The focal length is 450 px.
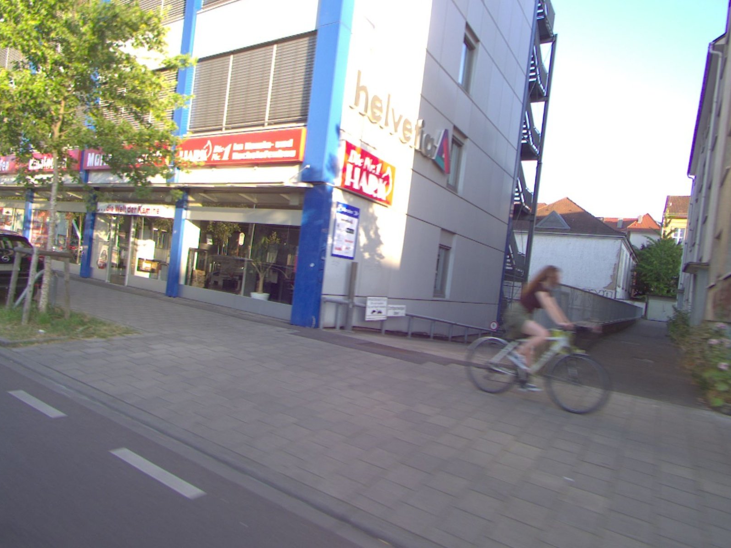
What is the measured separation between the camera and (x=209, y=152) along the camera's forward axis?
38.7ft

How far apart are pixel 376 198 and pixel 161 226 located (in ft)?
34.8

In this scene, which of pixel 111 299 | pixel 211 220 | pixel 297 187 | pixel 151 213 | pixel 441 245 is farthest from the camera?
pixel 441 245

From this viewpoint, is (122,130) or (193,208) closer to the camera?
(122,130)

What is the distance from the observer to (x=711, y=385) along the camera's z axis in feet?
20.9

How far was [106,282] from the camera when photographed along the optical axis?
15.2m

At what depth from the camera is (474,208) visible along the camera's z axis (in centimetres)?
1695

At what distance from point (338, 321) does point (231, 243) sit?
14.1 meters

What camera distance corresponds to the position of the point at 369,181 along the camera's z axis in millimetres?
10911

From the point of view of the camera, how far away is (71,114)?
26.2 feet

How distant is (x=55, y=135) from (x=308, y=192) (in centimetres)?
460

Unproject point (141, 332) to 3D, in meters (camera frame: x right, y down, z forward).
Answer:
(-3.87, 0.98, 7.91)

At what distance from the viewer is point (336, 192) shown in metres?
10.2

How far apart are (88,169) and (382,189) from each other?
10.4 m

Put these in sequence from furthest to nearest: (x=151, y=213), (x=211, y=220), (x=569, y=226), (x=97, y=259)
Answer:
(x=569, y=226), (x=97, y=259), (x=151, y=213), (x=211, y=220)

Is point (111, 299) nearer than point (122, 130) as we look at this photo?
No

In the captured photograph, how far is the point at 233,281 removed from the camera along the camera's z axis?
22.1 meters

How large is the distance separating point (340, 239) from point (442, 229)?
5.55 metres

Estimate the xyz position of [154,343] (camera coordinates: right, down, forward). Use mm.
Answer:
(-3319, 1052, 7191)

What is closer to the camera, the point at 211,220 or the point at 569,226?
the point at 211,220

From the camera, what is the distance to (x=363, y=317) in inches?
454

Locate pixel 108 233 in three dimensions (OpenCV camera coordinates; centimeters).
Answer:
(-911, -140, 1636)

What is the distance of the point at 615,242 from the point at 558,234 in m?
5.84
